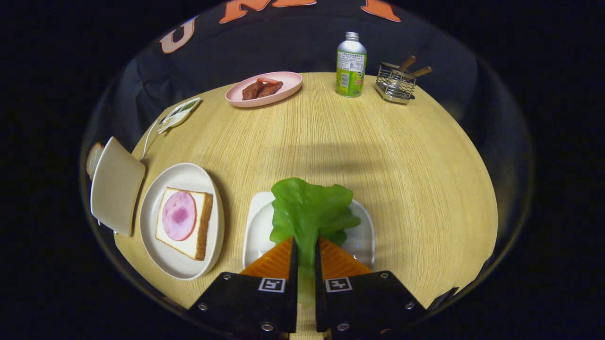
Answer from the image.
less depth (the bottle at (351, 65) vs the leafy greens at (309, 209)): The leafy greens
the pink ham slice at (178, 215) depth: 148 mm
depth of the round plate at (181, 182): 197 mm
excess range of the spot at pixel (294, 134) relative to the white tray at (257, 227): 83 mm
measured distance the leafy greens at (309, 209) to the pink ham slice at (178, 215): 175 mm
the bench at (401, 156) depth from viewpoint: 209 mm
